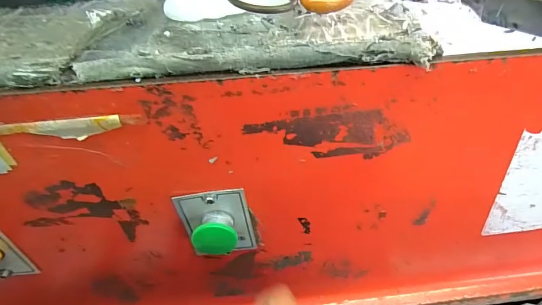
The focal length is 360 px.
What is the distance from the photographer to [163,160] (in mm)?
300

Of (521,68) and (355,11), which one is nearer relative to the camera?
(521,68)

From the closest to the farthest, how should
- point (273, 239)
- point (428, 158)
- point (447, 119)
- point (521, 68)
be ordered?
point (521, 68) → point (447, 119) → point (428, 158) → point (273, 239)

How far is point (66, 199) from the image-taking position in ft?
1.067

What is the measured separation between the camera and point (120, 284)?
1.344ft

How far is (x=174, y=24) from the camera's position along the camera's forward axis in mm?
293

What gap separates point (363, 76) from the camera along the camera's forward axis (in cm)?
24.7

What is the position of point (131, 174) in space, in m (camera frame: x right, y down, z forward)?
(-0.110, 0.017, 0.310)

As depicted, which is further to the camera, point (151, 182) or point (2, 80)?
point (151, 182)

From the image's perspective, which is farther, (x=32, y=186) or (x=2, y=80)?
(x=32, y=186)

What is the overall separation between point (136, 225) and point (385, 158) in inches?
9.12

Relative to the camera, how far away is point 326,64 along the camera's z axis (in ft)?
0.801

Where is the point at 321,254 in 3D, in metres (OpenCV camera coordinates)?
(0.057, 0.111, 0.396)

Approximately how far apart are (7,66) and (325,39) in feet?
0.692

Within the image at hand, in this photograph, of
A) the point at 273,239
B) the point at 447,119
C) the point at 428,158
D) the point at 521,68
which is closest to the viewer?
the point at 521,68

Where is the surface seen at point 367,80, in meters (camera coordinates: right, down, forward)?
(0.070, -0.052, 0.250)

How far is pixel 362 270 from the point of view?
42.6cm

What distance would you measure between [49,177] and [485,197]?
0.387 metres

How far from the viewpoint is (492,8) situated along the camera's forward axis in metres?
0.274

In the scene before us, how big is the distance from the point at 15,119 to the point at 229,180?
0.498ft

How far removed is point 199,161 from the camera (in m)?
0.299

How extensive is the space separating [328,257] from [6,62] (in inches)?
12.81

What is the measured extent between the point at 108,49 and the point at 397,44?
20.3 cm
